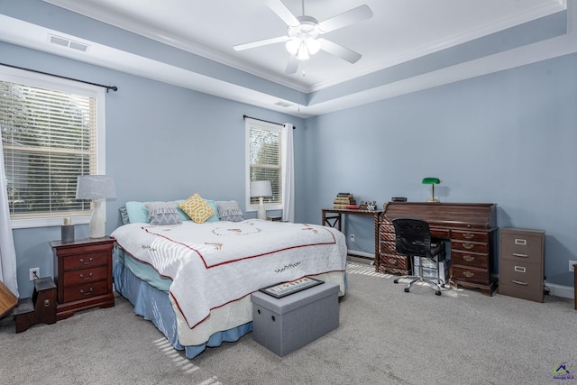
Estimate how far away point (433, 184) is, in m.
4.102
